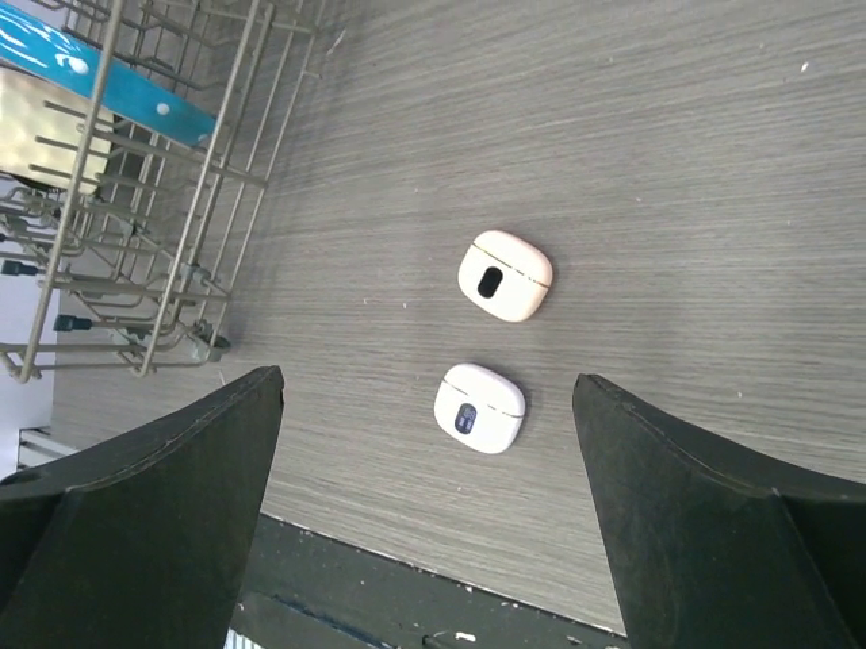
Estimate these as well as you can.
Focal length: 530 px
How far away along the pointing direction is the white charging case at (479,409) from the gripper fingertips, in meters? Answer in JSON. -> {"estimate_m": 0.073}
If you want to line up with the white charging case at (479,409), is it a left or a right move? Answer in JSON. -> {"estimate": "right"}
